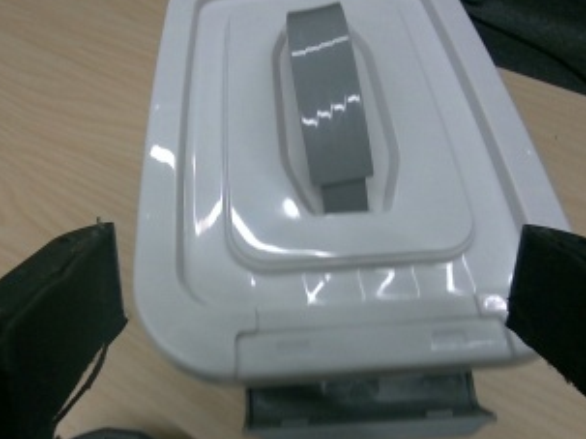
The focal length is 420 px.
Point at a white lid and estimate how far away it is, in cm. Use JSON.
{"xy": [289, 292], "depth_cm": 15.3}
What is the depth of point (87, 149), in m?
0.36
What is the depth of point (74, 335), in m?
0.07
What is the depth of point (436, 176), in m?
0.18
